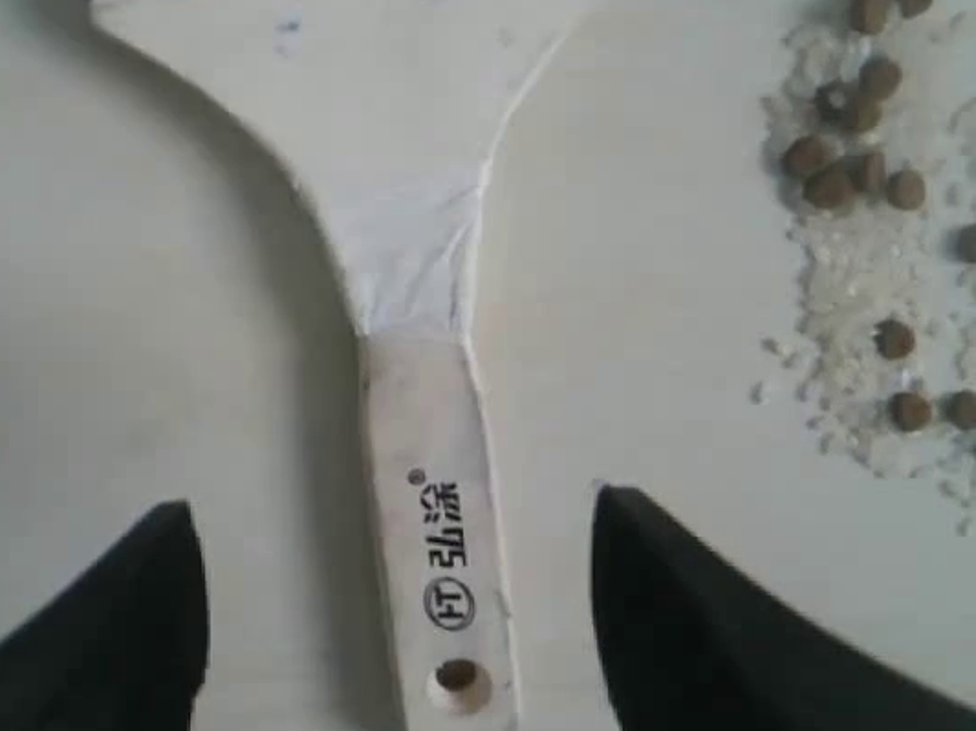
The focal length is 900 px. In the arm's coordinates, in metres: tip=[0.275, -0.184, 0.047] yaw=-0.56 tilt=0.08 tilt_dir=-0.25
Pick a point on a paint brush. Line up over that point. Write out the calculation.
Paint brush: at (420, 288)
Where the gripper would land: (375, 398)
Offset right in the picture ≈ 0.009 m
Offset up in the picture ≈ 0.020 m
Picture right, in the arm's axes = (cos(yaw), sin(yaw)) = (cos(-0.56), sin(-0.56)) = (0.847, -0.531)
Picture up, in the arm's axes = (-sin(yaw), cos(yaw)) = (0.531, 0.847)
Move = offset right × picture right + offset up × picture up = 0.009 × (0.847, -0.531) + 0.020 × (0.531, 0.847) = (0.018, 0.012) m
Target = tip + move = (0.275, -0.184) + (0.018, 0.012) = (0.293, -0.172) m
Length of the move = √(0.018² + 0.012²) = 0.022 m
Lined up to begin with (within 0.02 m)? 0.022 ≥ 0.02, so no
